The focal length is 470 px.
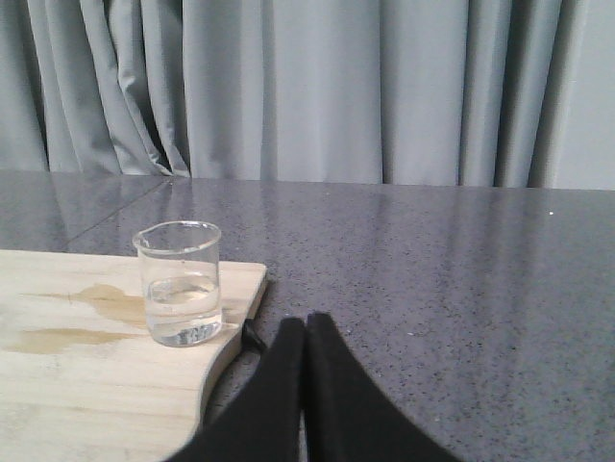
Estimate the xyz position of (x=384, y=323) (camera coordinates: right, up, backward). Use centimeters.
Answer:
(5.2, -7.2, -33.1)

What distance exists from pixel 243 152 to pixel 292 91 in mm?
119

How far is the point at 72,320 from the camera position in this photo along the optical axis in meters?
0.30

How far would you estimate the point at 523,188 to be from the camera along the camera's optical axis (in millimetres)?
682

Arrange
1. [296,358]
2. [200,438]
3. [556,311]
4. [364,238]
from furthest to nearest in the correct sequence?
[364,238] > [556,311] > [296,358] > [200,438]

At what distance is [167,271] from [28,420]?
0.09 m

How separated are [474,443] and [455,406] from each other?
0.082ft

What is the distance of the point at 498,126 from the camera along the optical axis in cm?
68.1

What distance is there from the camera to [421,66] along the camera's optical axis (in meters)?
0.66

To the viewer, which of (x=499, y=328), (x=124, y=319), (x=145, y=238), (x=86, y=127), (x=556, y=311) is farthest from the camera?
(x=86, y=127)

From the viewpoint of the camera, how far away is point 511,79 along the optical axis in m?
0.67

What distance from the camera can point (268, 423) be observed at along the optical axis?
7.1cm

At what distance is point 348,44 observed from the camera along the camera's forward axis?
0.64 metres

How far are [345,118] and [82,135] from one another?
15.60 inches

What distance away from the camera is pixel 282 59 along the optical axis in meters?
0.70

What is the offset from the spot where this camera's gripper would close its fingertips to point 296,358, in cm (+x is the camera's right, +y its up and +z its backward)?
(-0.3, 0.5, 2.6)

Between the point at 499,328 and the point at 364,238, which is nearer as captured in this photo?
the point at 499,328

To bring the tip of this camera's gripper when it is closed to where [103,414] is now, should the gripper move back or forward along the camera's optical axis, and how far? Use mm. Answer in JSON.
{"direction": "forward", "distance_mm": 104}

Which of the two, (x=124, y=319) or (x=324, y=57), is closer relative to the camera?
(x=124, y=319)

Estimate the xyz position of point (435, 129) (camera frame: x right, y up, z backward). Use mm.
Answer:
(179, 131, -675)

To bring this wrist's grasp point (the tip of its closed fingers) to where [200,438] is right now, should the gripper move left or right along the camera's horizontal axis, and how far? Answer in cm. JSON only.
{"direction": "left", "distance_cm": 1.6}

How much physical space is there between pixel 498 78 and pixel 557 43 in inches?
3.68

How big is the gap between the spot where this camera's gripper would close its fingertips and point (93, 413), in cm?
15.8

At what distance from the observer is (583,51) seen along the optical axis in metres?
0.63

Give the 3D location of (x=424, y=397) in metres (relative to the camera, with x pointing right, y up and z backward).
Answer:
(0.062, -0.097, -0.261)

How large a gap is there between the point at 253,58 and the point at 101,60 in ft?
0.70

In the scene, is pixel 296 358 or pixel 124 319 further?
pixel 124 319
